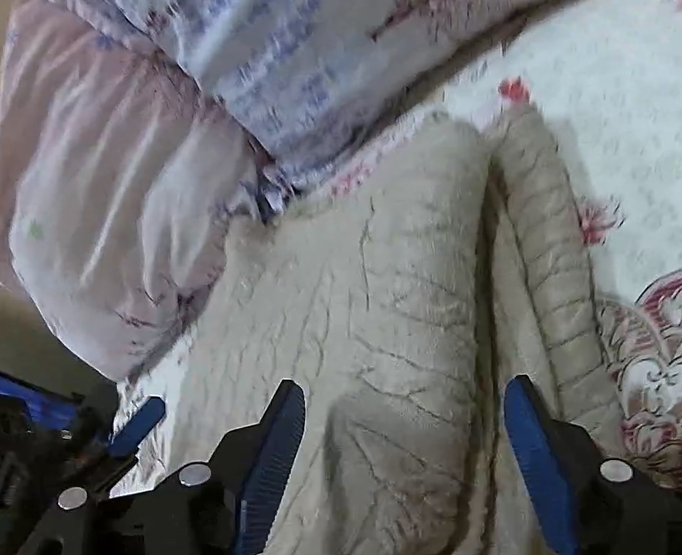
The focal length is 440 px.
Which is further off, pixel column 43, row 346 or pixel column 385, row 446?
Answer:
pixel column 43, row 346
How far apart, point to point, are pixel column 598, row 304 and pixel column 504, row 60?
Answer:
16.9 cm
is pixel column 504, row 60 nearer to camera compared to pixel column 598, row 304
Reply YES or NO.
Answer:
NO
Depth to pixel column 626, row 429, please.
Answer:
11.3 cm
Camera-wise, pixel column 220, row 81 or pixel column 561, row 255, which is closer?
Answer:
pixel column 561, row 255
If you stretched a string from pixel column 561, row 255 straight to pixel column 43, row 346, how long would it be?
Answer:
133.3 cm
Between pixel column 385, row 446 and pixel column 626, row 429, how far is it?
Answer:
7.8 cm
